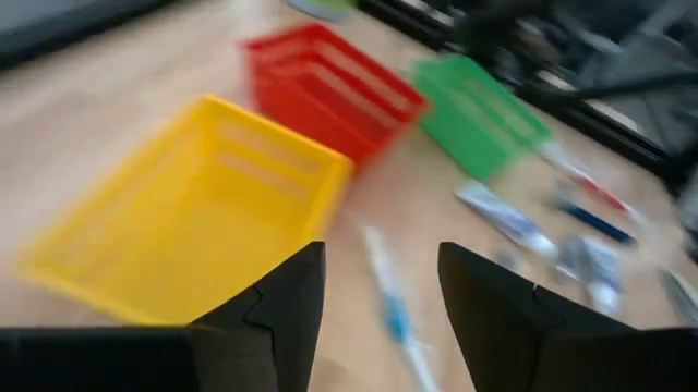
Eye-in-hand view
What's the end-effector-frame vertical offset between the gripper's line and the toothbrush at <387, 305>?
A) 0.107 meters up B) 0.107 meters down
B)
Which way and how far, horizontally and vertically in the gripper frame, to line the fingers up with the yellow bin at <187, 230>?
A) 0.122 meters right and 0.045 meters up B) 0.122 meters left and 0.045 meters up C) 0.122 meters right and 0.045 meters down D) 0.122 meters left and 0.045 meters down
D)
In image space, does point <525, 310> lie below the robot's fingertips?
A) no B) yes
B)
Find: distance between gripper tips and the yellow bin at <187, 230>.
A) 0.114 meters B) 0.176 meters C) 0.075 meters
B)
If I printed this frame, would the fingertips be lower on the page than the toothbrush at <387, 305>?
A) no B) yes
A)
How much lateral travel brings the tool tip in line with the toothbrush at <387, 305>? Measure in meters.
0.016 meters right
